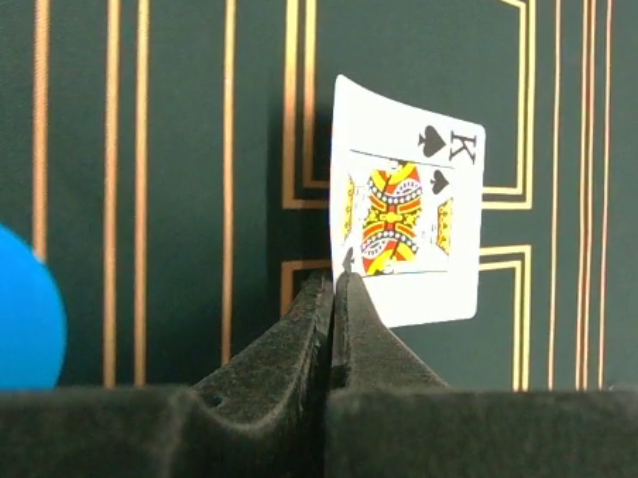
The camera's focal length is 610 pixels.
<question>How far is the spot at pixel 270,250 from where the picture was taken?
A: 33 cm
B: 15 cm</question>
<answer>B</answer>
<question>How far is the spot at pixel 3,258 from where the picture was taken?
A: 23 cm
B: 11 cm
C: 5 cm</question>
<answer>B</answer>
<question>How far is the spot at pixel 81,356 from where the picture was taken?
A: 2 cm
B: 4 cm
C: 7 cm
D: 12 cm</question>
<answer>D</answer>
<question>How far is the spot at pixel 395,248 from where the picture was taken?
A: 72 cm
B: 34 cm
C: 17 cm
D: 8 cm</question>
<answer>C</answer>
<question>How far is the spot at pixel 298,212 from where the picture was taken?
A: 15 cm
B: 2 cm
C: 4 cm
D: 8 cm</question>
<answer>A</answer>
